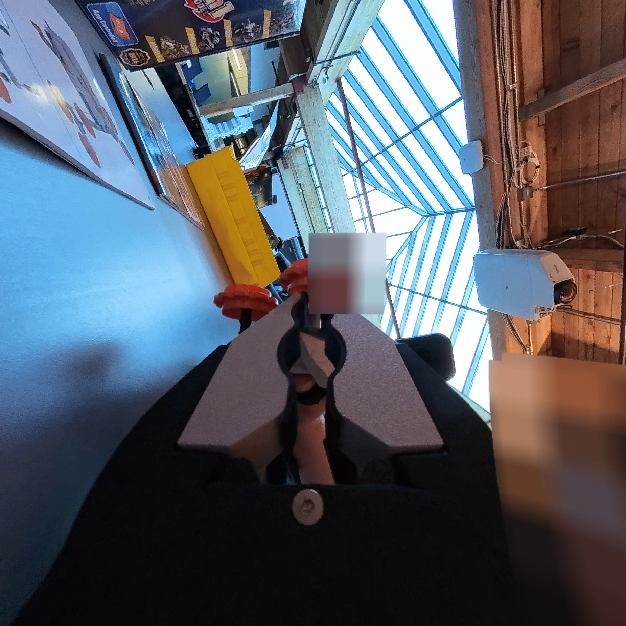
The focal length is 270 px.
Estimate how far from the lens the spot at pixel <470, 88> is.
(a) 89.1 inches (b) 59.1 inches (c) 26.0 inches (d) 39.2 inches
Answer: a
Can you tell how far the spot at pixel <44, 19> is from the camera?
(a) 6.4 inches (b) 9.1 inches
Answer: a
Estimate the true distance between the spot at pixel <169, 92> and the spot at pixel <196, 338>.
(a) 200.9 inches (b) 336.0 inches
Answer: a
